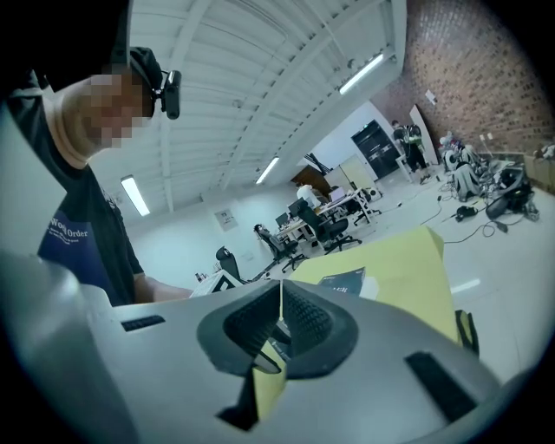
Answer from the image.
Distance from camera to the surface at <250, 186> minus distance to the surface at <160, 262>: what is it? Use centimeters. A rough figure will do. Write numbers in words. Answer: Two hundred twenty-eight centimetres
Distance from camera to the surface at <212, 255> minus distance to the surface at <240, 134>: what is it? Use centimeters. A rough figure will do. Write numbers in words. Answer: Seventy-two centimetres
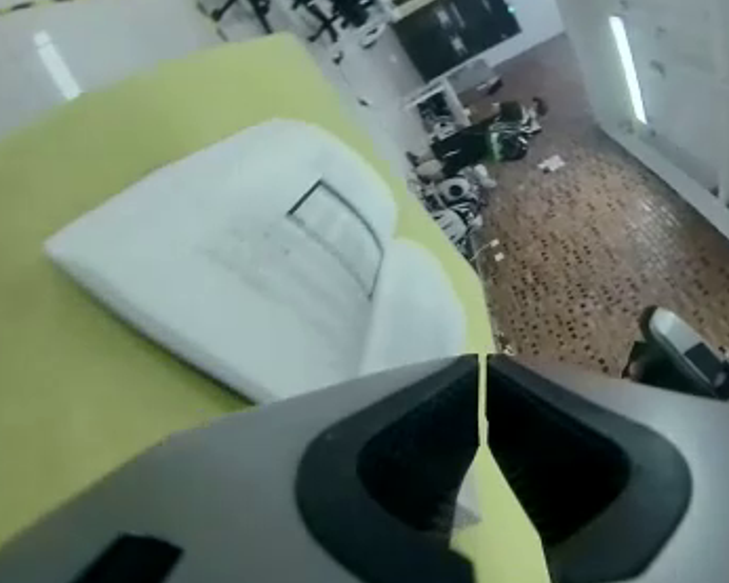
Distance from camera to the surface at <251, 15> minus distance to the book located at <243, 253>: what is it? Use centimeters. A rough figure will do. Write numbers in words. Answer: One hundred thirty-five centimetres
Distance from camera to the surface at <666, 19> minus distance to the surface at <373, 329>: what is it? Use centimeters. A rough figure will do. Write numbers in words. Answer: Ninety-three centimetres
